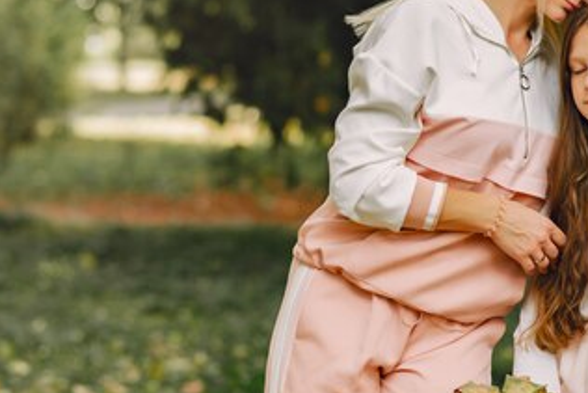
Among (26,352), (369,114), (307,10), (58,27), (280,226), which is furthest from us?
(58,27)

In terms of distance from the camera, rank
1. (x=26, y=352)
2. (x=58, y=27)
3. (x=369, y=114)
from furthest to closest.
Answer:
(x=58, y=27)
(x=26, y=352)
(x=369, y=114)

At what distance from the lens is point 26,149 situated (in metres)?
23.4

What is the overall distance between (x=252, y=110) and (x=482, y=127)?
9824 millimetres

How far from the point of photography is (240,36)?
12.1 metres

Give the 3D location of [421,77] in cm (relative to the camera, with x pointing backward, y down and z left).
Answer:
(-317, -27, -28)

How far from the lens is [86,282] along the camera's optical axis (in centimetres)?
1183

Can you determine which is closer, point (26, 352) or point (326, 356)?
point (326, 356)

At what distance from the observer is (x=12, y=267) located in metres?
12.5

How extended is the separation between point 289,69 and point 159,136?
17218 millimetres

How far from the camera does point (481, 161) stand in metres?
3.25

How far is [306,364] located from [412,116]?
0.62 m

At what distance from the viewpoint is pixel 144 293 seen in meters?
11.4

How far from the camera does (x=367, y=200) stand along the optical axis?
316 centimetres

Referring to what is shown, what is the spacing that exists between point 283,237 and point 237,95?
296 cm

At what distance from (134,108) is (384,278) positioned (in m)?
32.0

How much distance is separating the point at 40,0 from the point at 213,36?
7333 millimetres

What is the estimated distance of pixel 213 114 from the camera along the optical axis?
1263 centimetres

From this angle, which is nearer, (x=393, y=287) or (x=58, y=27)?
(x=393, y=287)

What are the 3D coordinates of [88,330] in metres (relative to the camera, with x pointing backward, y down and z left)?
(-9.40, 0.87, 1.34)

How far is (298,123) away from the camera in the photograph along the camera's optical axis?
40.2 ft

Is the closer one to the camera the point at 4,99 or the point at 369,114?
the point at 369,114

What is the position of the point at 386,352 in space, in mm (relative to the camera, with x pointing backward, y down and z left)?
(-3244, 356, -210)
